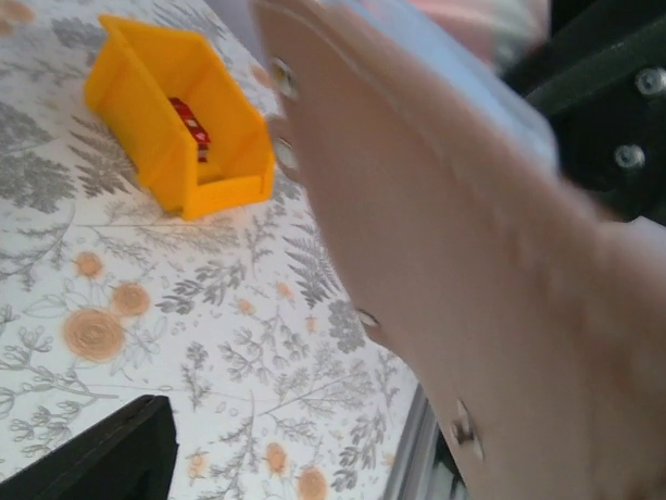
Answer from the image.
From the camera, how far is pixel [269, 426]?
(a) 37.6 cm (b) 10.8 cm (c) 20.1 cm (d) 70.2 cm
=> a
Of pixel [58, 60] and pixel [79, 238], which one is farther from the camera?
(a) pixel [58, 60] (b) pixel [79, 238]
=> a
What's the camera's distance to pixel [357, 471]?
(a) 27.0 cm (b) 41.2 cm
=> b
